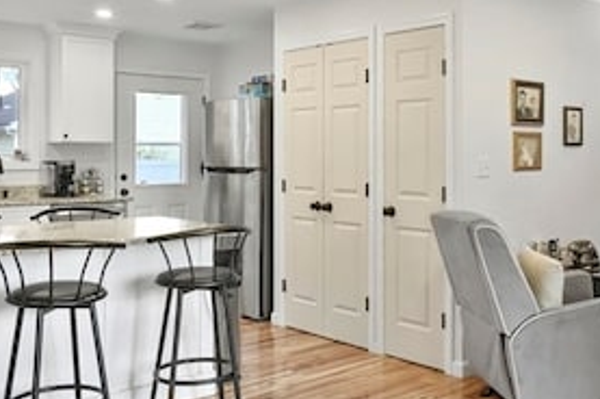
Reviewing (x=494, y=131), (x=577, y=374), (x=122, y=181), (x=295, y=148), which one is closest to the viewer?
(x=577, y=374)

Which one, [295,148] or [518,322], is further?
[295,148]

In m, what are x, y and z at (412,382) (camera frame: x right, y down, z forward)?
(0.67, 1.06, 4.37)

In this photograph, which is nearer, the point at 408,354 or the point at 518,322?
the point at 518,322

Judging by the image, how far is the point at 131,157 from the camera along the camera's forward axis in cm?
775

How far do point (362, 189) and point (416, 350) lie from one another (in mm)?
1123

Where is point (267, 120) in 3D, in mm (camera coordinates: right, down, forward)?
(-247, -658, 6169)

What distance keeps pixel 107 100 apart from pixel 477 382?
4.56 meters

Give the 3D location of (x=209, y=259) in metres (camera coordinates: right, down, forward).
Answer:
(-0.49, 0.33, 4.33)

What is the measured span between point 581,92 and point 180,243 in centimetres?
303

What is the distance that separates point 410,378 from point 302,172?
1847 mm

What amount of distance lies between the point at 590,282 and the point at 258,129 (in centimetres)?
304

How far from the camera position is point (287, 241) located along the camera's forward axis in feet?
19.1

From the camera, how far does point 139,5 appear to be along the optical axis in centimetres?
609

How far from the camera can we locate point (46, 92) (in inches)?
285

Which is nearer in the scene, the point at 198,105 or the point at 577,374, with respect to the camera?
the point at 577,374

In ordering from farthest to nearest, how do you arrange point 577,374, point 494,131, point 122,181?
point 122,181 → point 494,131 → point 577,374

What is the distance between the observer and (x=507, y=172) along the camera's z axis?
4.63 m

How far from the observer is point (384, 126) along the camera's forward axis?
489 centimetres

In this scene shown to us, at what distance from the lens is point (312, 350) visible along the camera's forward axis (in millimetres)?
5163

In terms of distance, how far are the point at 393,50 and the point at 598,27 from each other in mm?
1771

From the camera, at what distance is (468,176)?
4398 millimetres

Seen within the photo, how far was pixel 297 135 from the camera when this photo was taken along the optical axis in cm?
566
